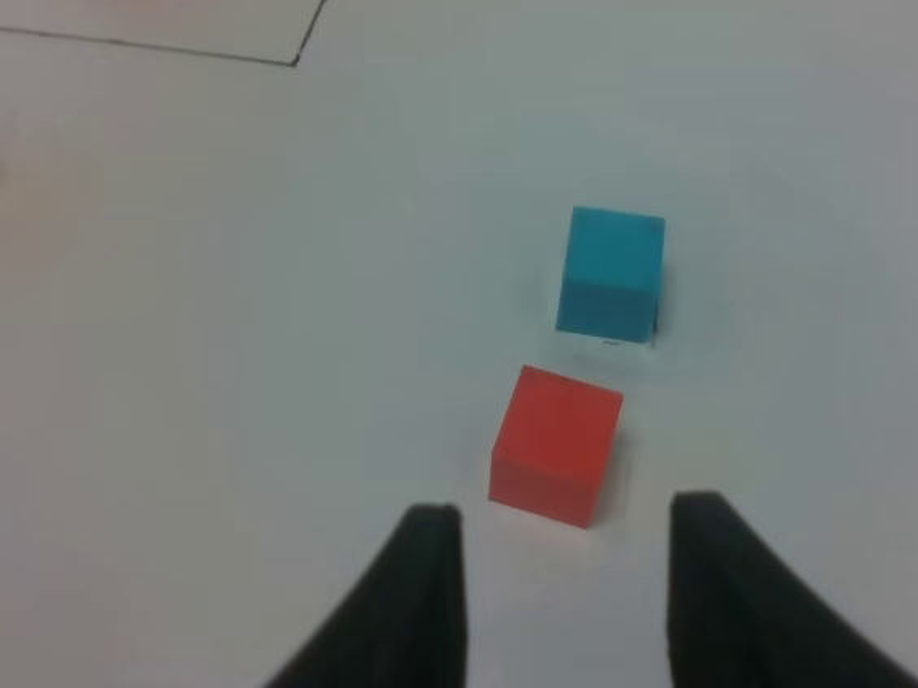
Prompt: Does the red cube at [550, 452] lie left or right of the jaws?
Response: right

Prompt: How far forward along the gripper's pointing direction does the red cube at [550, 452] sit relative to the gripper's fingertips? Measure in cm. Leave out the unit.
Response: 21.2

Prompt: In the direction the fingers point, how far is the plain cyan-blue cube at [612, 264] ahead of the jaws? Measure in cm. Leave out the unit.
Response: 28.6

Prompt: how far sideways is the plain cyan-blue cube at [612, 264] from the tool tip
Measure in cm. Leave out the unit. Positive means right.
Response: +4.3

